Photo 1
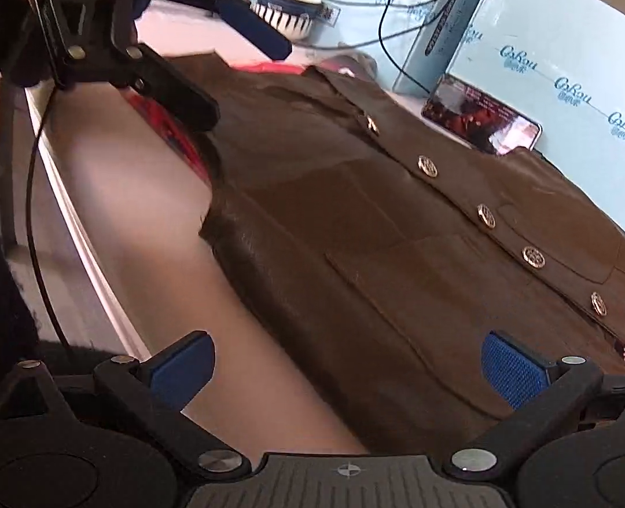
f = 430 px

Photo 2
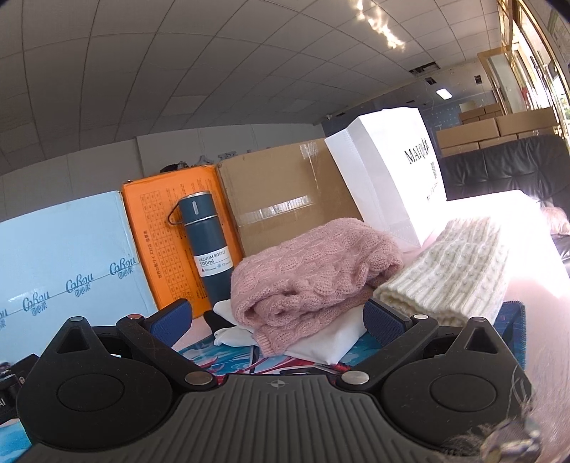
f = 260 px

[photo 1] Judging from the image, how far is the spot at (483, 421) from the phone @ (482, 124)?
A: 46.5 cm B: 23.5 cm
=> A
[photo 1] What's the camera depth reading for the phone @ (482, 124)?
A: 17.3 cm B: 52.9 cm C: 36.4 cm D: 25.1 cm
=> B
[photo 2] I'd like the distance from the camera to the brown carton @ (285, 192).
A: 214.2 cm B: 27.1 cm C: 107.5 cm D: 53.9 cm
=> D
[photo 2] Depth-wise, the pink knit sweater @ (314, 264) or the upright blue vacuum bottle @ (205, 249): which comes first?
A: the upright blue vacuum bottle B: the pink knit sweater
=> B
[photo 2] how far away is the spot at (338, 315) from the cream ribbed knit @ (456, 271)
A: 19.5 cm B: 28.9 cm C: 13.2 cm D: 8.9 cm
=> C
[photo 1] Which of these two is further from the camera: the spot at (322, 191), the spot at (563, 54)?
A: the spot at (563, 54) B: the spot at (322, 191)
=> A
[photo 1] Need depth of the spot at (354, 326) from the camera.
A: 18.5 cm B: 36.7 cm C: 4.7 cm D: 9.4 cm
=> A
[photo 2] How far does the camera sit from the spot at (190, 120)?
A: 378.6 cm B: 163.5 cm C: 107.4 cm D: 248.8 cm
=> A
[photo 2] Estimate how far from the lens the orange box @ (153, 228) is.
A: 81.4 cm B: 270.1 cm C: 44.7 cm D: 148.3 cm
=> C
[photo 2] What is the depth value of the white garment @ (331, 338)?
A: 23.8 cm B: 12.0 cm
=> A
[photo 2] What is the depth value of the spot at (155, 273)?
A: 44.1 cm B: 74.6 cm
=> A
